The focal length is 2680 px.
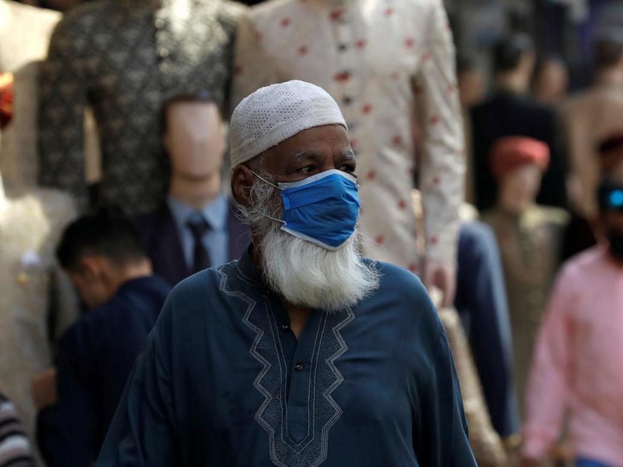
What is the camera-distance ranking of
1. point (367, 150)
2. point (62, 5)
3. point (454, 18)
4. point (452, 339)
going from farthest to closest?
point (454, 18)
point (62, 5)
point (452, 339)
point (367, 150)

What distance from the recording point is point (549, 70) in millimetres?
24440

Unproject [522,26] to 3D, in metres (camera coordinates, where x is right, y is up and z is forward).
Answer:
(2.65, 2.61, 33.77)

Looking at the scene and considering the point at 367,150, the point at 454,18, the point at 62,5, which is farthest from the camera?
the point at 454,18

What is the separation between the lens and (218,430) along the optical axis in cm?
635

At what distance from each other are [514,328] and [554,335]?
3.13 m

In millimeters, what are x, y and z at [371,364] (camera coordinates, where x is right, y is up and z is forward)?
(144, -314, 6434)

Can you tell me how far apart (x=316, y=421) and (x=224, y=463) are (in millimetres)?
240

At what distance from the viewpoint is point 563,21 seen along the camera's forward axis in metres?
37.1

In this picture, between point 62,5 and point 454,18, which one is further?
point 454,18

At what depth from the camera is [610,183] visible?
534 inches

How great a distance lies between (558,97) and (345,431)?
18686mm

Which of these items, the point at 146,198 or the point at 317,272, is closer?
the point at 317,272

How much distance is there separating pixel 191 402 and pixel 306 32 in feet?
15.5

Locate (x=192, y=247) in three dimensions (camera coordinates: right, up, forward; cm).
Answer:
(-49, -6, 1119)

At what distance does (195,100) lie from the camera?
11.1 meters

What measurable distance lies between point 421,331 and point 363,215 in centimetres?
440

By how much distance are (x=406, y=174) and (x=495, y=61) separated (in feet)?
29.7

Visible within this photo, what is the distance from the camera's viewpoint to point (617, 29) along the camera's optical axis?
891 inches

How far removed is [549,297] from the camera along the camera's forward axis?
54.9 ft

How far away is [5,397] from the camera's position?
1055cm

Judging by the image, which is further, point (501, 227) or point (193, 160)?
point (501, 227)

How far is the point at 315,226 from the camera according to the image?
265 inches
